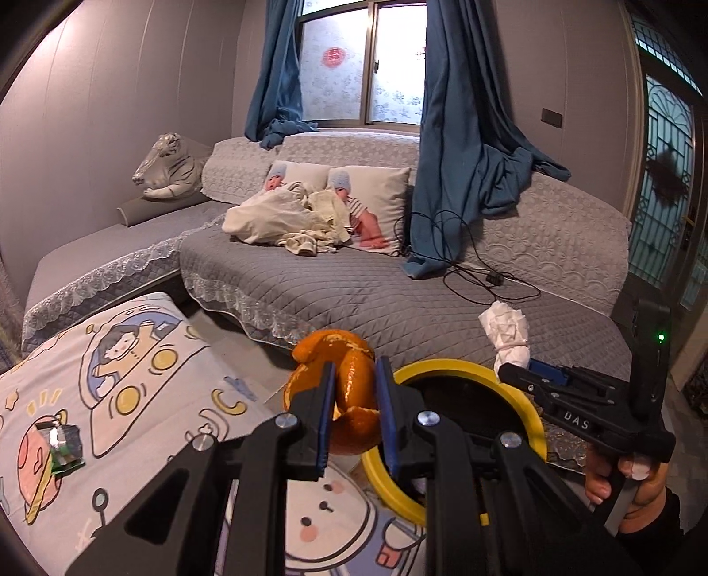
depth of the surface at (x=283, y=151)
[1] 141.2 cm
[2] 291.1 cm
1
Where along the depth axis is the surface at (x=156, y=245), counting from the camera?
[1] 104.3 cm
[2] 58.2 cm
1
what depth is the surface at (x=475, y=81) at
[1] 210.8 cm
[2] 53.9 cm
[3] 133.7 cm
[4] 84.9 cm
4
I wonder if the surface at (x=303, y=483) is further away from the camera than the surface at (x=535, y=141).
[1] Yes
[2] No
2
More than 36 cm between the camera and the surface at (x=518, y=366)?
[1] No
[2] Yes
1
